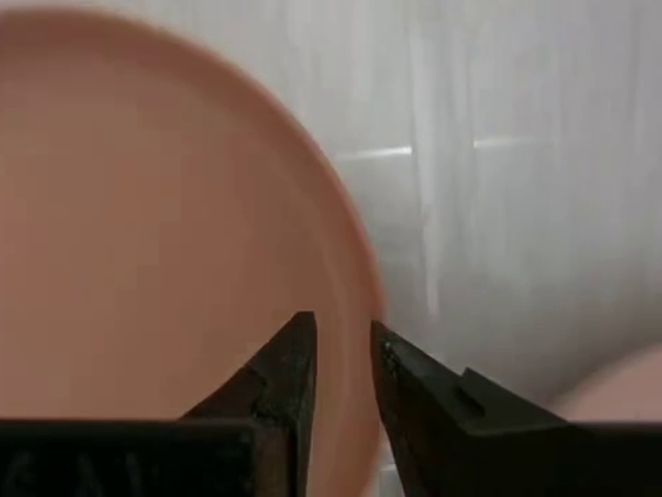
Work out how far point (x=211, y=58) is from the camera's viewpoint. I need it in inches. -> about 4.9 in
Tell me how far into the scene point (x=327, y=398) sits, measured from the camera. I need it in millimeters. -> about 129 mm
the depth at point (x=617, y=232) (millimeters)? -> about 131 mm
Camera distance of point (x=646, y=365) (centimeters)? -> about 12.3 cm
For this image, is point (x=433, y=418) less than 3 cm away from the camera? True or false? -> false
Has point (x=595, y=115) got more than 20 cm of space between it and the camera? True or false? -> false
